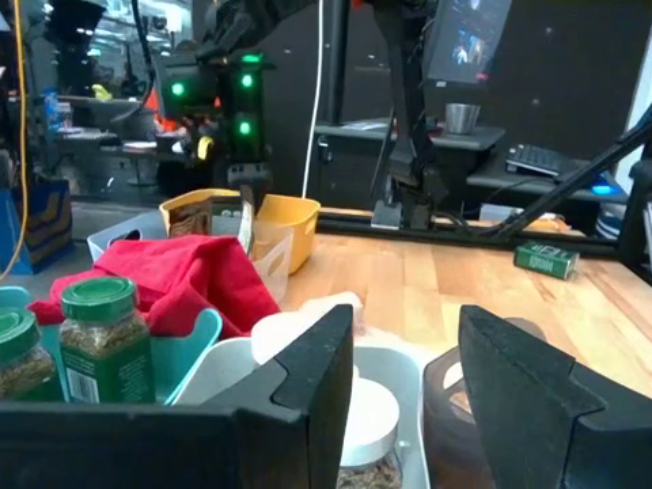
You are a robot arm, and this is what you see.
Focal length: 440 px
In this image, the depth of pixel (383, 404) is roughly 198 mm.
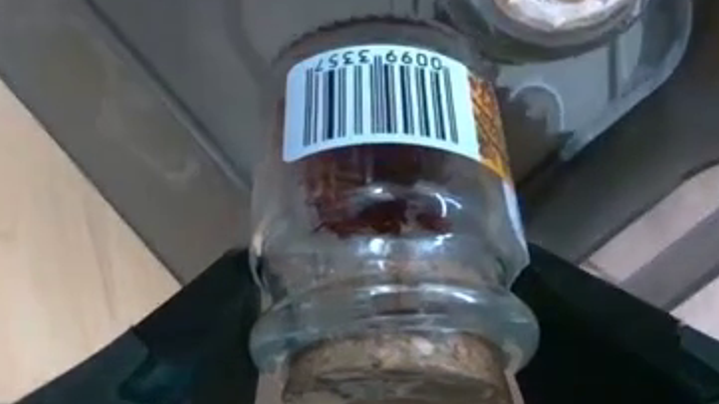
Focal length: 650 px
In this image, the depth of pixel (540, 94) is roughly 175 mm.
